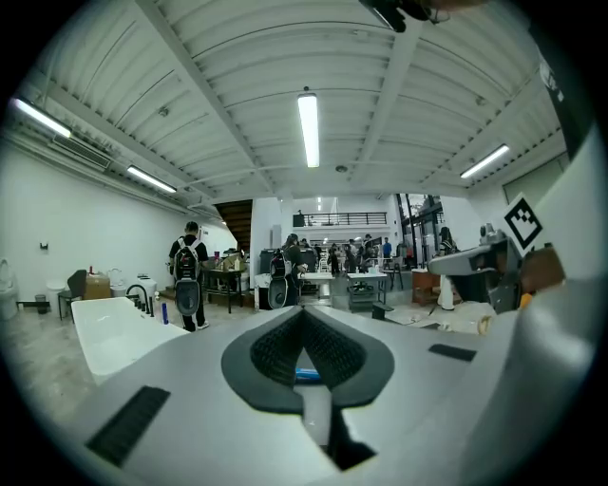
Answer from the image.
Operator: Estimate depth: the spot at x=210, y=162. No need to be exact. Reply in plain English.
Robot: The estimated depth of the spot at x=210, y=162 from the camera is 223 cm.
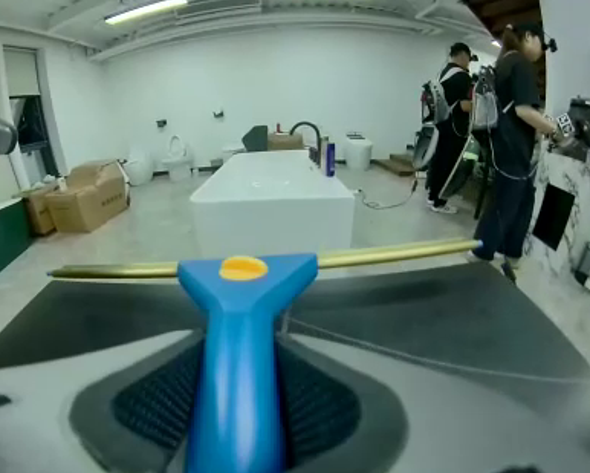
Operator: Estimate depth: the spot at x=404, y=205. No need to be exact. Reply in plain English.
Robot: The estimated depth of the spot at x=404, y=205 from the camera is 247 cm.
